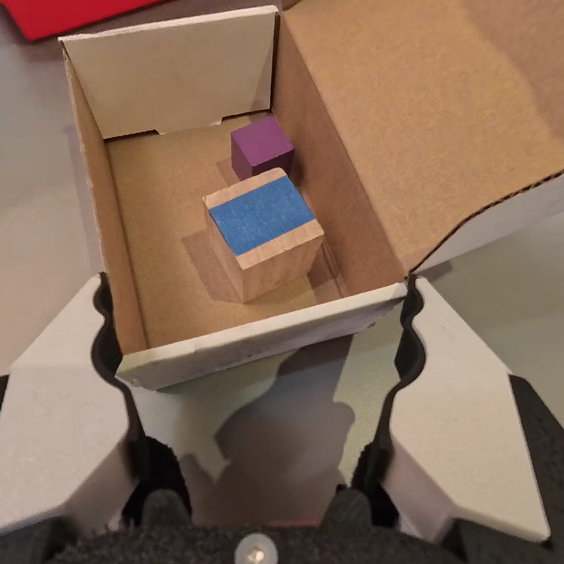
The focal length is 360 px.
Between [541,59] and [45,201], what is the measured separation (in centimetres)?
22.8

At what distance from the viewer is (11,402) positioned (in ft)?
0.238

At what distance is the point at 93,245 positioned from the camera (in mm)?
185

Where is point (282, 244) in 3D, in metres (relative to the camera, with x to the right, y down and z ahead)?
(-0.001, -0.015, 0.150)

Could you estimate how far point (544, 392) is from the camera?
17.7cm

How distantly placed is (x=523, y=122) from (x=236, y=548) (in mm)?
154

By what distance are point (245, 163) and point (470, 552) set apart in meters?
0.174

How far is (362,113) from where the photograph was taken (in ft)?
0.515

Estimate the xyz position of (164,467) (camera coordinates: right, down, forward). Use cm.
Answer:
(-5.0, 7.9, 14.5)

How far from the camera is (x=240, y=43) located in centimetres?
19.1

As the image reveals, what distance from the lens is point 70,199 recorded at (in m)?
0.194

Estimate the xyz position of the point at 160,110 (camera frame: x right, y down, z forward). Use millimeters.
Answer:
(-68, -94, 204)

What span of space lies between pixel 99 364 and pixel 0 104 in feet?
0.719

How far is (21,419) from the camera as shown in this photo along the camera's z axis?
0.225 feet

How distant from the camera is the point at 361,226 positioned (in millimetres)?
156

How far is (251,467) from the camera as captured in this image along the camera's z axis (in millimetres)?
150
